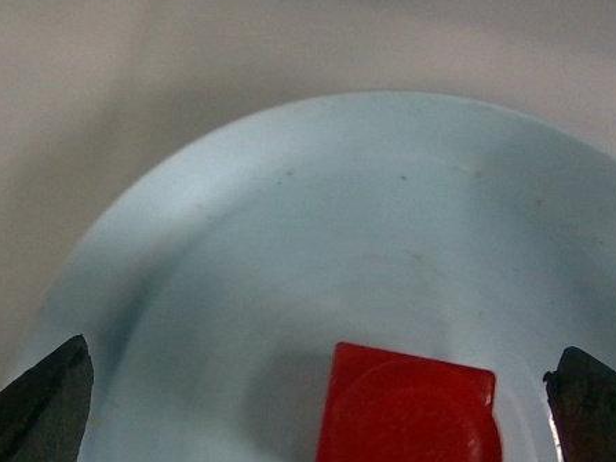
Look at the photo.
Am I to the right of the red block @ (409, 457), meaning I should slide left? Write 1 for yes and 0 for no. 0
